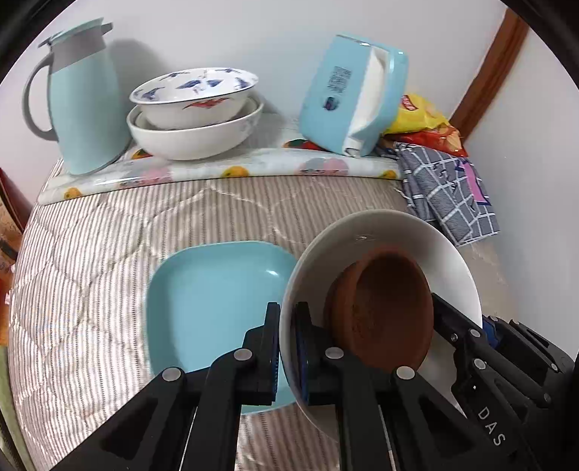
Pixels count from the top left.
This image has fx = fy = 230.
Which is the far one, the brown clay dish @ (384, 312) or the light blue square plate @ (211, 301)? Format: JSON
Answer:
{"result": "light blue square plate"}
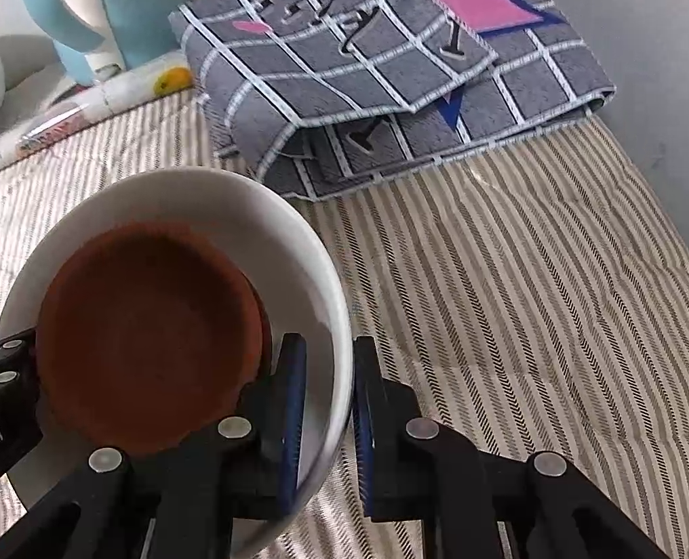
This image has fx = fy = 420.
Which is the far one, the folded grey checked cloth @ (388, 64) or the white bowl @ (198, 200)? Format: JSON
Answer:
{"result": "folded grey checked cloth"}
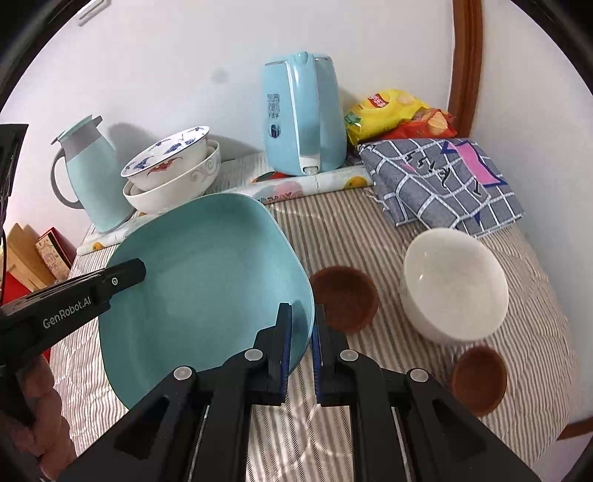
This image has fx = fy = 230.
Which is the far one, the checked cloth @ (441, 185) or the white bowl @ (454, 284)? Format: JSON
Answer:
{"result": "checked cloth"}
